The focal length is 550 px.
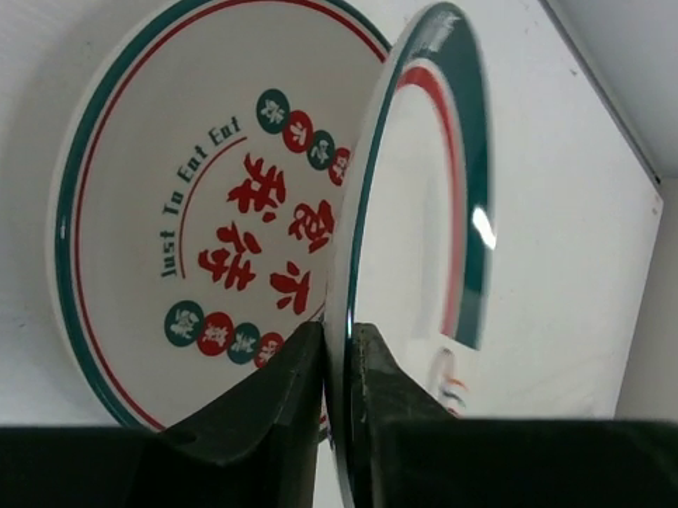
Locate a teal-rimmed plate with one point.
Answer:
(416, 197)

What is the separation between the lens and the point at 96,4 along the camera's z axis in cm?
18.1

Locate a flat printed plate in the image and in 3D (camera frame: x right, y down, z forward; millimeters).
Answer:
[184, 253], at (-57, 0, 203)

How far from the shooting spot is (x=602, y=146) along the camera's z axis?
56.3 cm

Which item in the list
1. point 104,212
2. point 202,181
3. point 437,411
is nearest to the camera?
point 437,411

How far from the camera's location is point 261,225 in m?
0.228

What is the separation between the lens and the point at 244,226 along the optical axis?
222 mm

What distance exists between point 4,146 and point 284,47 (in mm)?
103

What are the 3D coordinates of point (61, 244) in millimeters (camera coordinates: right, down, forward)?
(-82, -3, 164)

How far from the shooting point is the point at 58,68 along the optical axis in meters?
0.176

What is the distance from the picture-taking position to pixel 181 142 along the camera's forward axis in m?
0.193

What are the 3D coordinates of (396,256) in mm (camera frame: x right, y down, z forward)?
(31, 1, 291)

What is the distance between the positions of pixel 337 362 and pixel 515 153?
1.119 feet

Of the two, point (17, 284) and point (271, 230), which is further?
point (271, 230)

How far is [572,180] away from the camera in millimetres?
514

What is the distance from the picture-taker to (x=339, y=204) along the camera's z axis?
0.257 meters

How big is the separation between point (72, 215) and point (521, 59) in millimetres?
346

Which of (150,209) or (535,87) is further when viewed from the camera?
(535,87)

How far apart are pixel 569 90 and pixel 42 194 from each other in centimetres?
44.0
